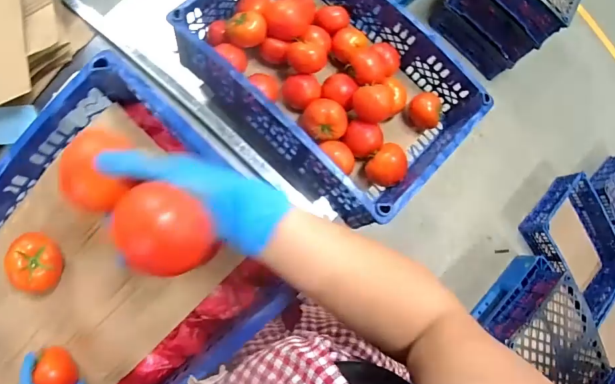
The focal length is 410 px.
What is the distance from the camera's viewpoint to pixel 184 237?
10.78 inches

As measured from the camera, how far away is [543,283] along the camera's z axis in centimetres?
129.2

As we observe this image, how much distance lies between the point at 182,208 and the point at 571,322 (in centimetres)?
138.2

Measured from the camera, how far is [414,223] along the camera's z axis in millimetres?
1472

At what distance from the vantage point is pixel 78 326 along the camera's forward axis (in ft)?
1.437

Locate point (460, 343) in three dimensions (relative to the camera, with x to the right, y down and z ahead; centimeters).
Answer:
(11.1, 10.0, 26.0)

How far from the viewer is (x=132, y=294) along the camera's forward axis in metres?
0.451

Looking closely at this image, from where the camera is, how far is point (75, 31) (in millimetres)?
552

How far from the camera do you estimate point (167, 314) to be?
455 mm

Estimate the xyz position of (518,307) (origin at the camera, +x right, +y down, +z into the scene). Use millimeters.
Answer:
(760, 365, 1274)

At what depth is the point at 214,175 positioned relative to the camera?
30.8 cm

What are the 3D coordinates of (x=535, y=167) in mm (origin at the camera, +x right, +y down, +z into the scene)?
(968, -141, 1557)

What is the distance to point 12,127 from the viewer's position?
52.3 centimetres
